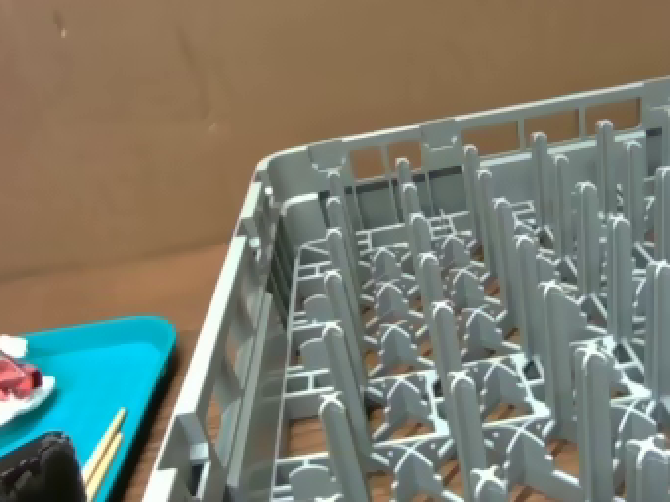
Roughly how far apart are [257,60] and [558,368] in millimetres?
391

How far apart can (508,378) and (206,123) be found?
0.384m

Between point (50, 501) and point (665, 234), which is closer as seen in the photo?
point (50, 501)

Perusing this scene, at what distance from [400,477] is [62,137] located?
1.555 feet

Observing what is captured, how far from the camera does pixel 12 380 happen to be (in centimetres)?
44.3

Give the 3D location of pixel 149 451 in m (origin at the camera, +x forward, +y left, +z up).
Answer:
(0.402, 0.112, -0.122)

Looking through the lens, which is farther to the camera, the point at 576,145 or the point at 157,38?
the point at 157,38

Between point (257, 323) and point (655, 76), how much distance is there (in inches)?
16.95

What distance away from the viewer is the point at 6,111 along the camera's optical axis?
1.997ft

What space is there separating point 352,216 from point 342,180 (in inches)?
1.21

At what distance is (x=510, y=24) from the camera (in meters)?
0.543

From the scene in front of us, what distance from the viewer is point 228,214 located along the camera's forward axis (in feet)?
2.118

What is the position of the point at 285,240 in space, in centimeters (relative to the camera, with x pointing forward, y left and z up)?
(50.5, 3.7, 0.9)

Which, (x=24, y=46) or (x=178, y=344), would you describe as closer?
(x=178, y=344)

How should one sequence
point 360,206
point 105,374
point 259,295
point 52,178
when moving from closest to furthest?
point 259,295
point 105,374
point 360,206
point 52,178

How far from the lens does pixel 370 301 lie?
1.526ft

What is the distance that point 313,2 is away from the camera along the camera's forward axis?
0.545 metres

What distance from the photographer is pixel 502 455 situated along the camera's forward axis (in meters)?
0.303

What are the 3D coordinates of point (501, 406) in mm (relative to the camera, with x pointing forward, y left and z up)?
(350, -92, -85)

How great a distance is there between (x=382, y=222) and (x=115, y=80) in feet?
0.902

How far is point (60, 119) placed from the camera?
1.996ft

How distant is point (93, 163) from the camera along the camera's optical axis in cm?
62.7

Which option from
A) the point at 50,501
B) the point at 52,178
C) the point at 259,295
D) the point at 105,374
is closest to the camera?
the point at 50,501
